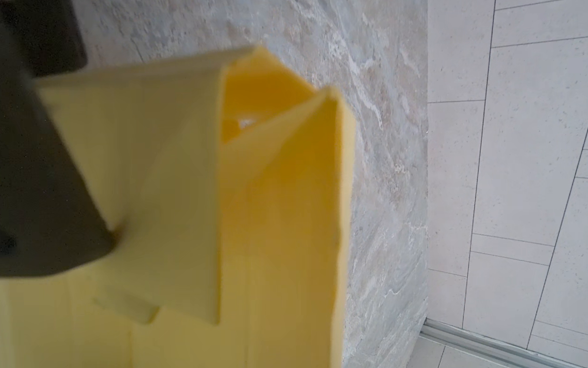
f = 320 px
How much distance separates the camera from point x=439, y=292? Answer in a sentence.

Point x=439, y=292 sits 62.5 cm from the camera.

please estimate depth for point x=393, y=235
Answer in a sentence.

In camera coordinates, point x=393, y=235 has a depth of 40.8 cm.

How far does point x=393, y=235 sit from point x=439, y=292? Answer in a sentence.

Point x=439, y=292 and point x=393, y=235 sit about 31.8 cm from each other.

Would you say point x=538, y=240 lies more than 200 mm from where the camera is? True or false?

true

